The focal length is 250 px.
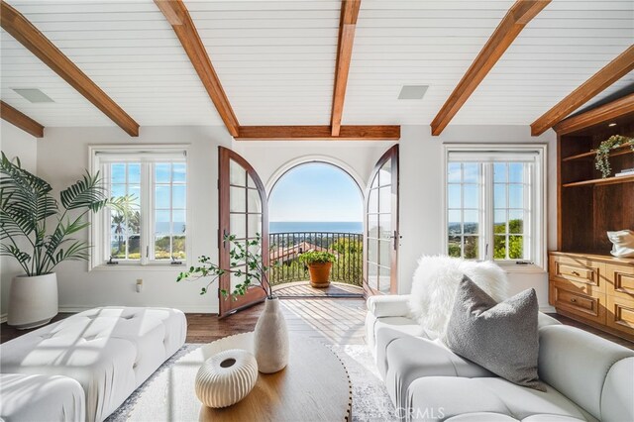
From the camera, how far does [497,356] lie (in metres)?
1.24

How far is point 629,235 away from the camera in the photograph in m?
2.54

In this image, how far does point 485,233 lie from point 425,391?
2794mm

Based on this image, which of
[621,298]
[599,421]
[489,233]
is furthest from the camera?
[489,233]

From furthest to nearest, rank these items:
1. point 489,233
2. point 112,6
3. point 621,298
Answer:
point 489,233 > point 621,298 > point 112,6

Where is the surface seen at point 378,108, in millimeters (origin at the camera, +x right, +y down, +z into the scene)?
(726, -1202, 2973)

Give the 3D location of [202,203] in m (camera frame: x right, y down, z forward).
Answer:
(-1.48, -0.10, 3.29)

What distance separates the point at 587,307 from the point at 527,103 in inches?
91.2

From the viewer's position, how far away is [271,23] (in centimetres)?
210

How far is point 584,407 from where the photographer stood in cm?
108

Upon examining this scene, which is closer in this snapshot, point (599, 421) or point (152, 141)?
point (599, 421)

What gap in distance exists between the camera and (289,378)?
1.21 meters

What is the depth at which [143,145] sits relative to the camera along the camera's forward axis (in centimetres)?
329

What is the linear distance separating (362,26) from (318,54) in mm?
445

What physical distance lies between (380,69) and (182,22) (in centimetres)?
175

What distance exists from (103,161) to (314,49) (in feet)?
10.3

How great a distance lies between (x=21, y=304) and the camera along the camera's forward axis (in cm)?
269

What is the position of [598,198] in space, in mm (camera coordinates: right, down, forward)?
(3342, -147, 3006)

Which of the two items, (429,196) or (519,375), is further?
(429,196)

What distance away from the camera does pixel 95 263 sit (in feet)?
10.8

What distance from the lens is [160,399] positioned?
1.07 meters

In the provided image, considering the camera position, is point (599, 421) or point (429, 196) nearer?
point (599, 421)

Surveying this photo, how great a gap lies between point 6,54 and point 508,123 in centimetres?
534
